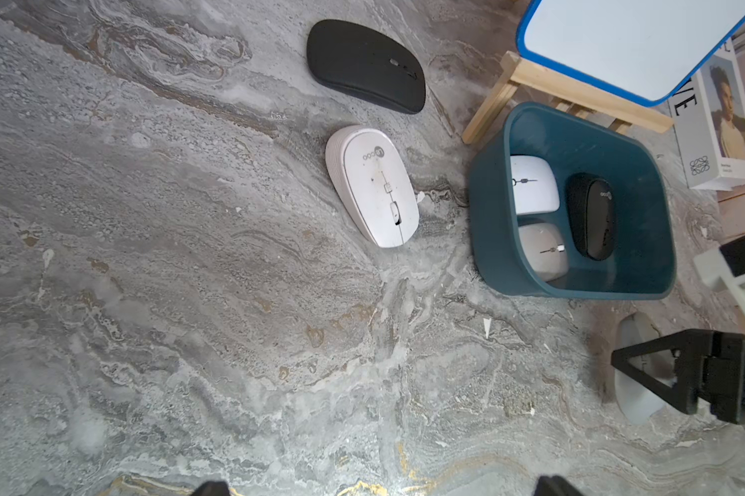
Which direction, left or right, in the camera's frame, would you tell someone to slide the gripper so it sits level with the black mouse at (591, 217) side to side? Right.
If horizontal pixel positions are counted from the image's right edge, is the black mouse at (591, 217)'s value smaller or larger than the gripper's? Smaller.
